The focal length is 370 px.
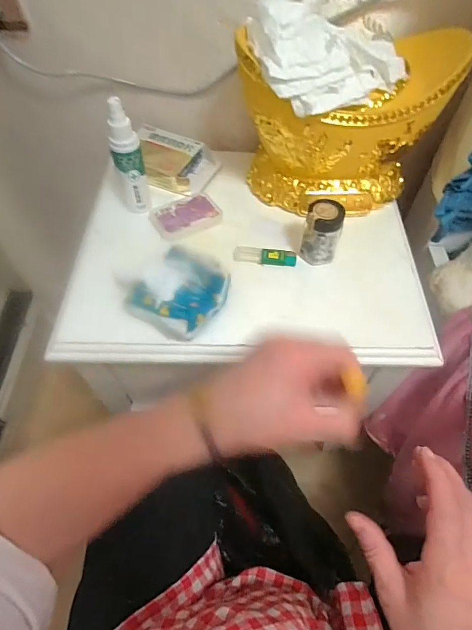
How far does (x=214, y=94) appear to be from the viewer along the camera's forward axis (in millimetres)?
621

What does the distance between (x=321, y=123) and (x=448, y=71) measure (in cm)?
16.0

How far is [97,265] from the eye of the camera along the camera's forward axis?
0.513 metres

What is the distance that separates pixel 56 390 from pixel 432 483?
0.671 m

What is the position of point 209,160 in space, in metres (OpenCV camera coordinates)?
(-0.043, -0.251, 0.638)

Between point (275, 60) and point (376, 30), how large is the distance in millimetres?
225

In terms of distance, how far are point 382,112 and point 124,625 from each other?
0.643 metres

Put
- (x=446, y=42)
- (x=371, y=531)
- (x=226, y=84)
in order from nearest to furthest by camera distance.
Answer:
(x=371, y=531), (x=446, y=42), (x=226, y=84)

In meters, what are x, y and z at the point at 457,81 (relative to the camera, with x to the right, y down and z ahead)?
(0.265, -0.277, 0.458)

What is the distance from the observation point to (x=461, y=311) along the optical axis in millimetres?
518

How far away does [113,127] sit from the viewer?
1.570ft

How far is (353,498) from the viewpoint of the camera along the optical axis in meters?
0.807

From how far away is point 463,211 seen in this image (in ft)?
1.774

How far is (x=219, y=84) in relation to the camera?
61.0 cm

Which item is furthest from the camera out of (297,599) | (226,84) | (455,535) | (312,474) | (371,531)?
(312,474)

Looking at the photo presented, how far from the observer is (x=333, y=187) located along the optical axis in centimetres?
55.2

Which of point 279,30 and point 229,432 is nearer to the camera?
point 229,432

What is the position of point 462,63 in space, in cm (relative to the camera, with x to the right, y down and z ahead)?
(26.7, -29.4, 45.2)

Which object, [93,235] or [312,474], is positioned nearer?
[93,235]

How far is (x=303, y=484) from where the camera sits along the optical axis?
2.768 ft

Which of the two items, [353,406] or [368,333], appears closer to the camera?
[353,406]

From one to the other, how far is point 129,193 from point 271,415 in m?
0.413

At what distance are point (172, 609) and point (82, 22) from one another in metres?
0.762
